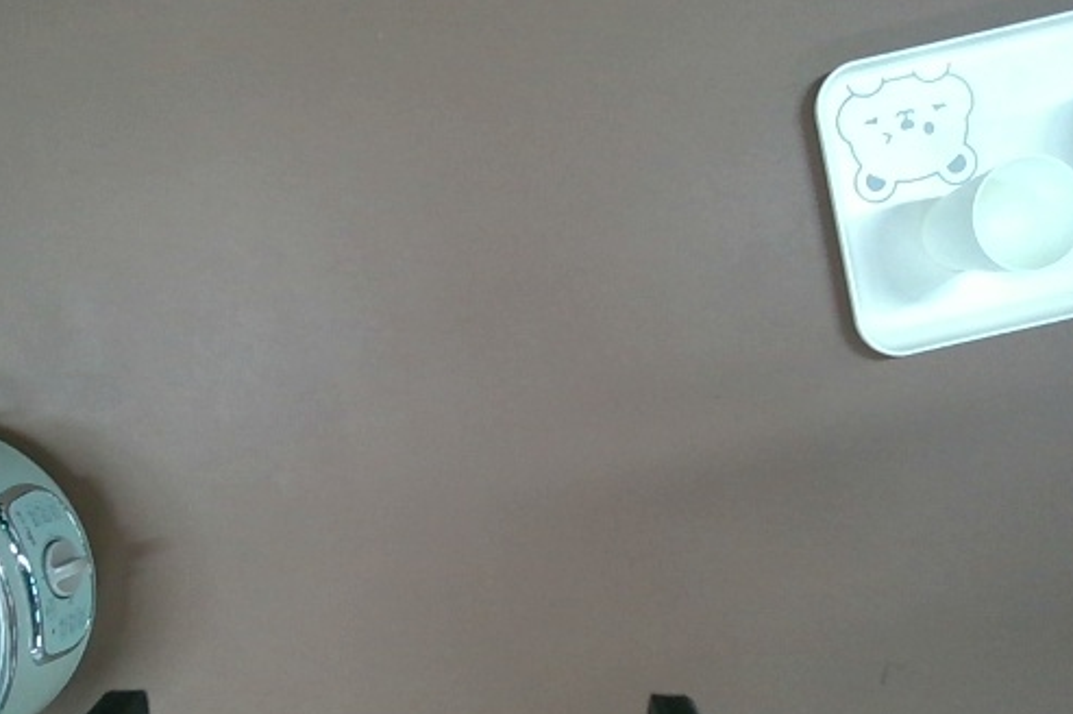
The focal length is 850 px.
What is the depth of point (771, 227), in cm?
63.7
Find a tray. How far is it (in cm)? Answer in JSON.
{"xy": [889, 303], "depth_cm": 63.8}
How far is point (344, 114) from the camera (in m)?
0.635
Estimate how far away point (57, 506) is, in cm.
62.0
